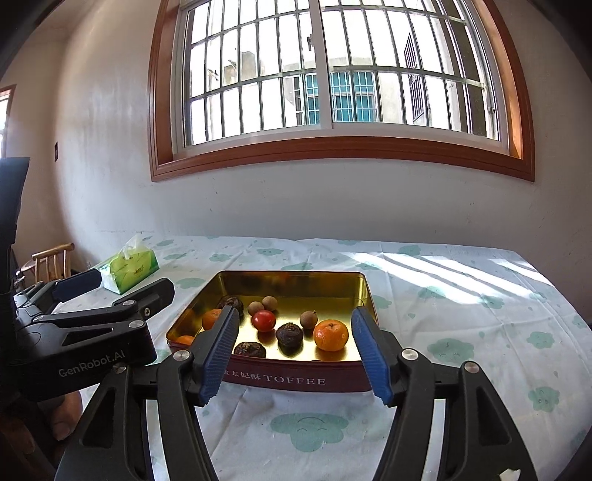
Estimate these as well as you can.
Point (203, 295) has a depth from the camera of 0.312 metres.
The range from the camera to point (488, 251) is 0.461 metres.
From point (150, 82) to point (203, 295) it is 1.051 metres.
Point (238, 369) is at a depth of 0.203 metres.
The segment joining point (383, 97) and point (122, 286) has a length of 1.029 metres.
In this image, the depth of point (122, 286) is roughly 0.386 metres.
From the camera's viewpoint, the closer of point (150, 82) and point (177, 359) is point (177, 359).
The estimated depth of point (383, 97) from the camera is 0.689 metres.
